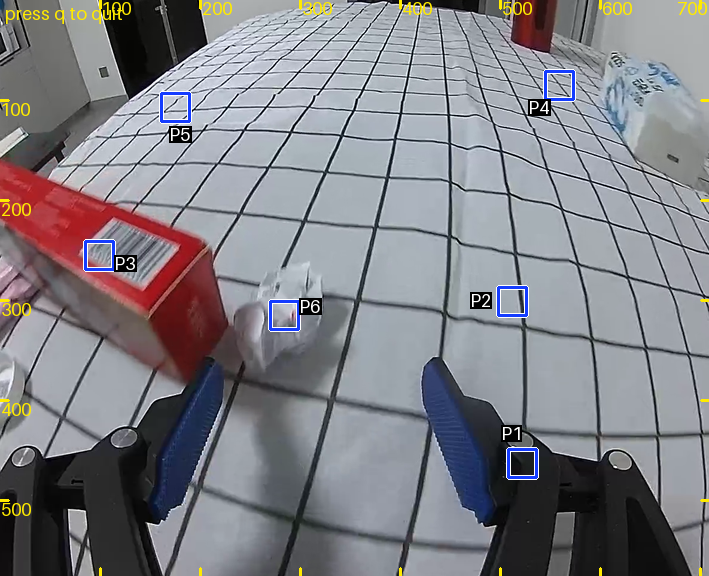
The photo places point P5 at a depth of 30.4 centimetres.
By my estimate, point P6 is 12.8 centimetres from the camera.
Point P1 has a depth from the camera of 6.8 centimetres.
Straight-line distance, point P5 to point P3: 27.7 centimetres.
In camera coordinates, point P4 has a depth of 35.4 centimetres.
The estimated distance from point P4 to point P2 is 36.9 centimetres.
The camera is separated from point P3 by 10.5 centimetres.
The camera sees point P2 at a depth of 16.1 centimetres.
